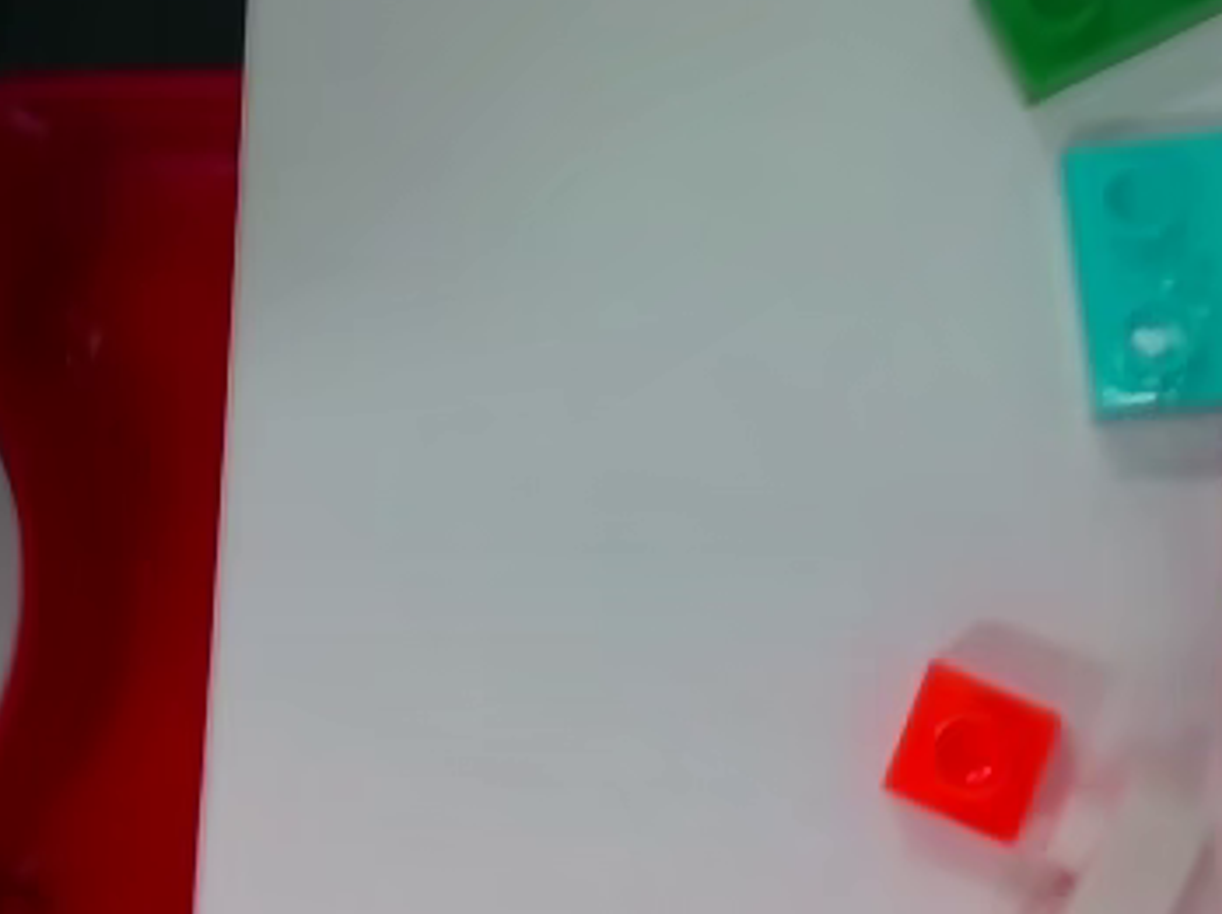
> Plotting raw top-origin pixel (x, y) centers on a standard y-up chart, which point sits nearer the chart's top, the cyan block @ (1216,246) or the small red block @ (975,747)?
the small red block
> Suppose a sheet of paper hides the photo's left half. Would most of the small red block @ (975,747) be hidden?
no
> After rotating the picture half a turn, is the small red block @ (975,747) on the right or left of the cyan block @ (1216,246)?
right
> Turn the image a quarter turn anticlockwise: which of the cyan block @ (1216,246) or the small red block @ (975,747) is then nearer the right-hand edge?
the small red block
